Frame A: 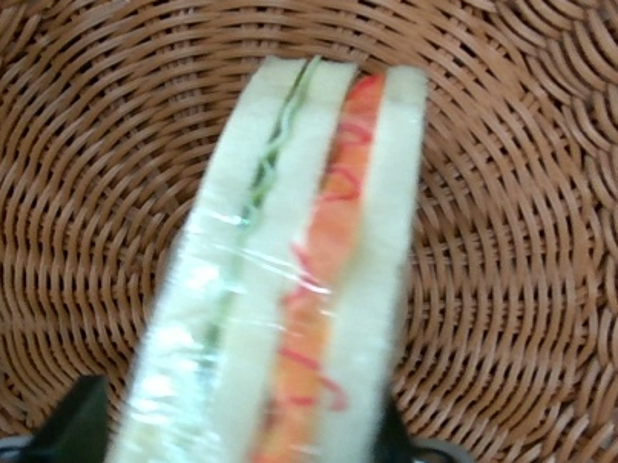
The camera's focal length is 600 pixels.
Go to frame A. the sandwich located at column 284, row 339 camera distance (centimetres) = 12
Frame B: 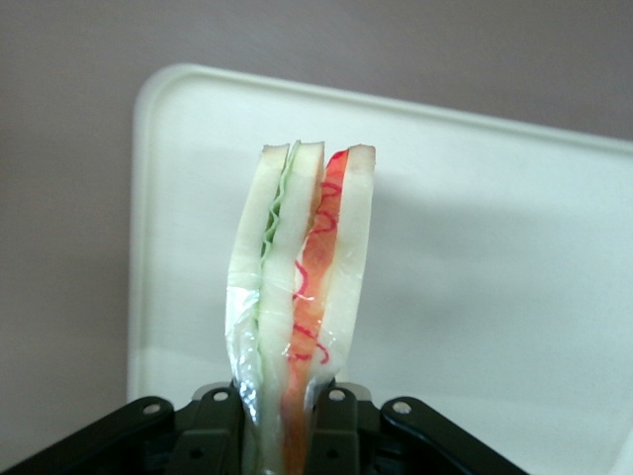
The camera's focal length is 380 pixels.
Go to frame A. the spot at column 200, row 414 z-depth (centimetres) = 12
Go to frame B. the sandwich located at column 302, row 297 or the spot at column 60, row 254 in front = sandwich located at column 302, row 297
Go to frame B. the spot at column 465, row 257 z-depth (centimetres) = 25
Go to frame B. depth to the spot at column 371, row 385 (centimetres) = 28
